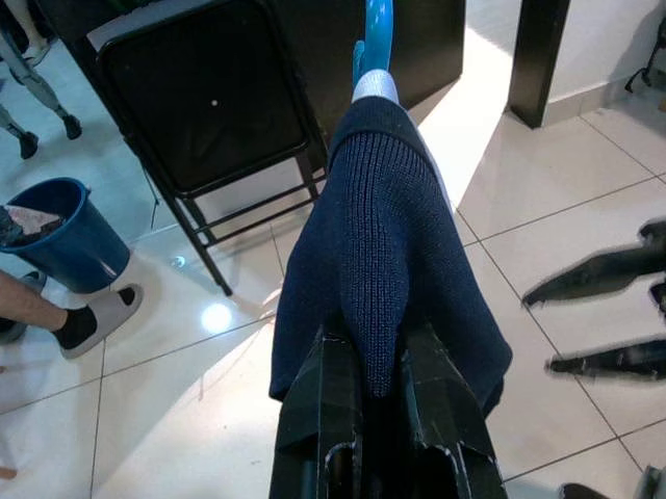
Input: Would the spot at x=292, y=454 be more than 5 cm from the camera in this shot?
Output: yes
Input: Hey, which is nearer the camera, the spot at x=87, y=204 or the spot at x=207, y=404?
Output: spot at x=207, y=404
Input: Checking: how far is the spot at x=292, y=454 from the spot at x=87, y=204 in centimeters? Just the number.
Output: 122.1
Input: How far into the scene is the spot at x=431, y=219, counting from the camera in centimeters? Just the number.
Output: 9.1
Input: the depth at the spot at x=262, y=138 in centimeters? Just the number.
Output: 97.2
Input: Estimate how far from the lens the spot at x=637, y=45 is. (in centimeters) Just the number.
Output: 120.7
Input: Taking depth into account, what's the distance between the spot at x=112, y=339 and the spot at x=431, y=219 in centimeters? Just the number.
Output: 118.1
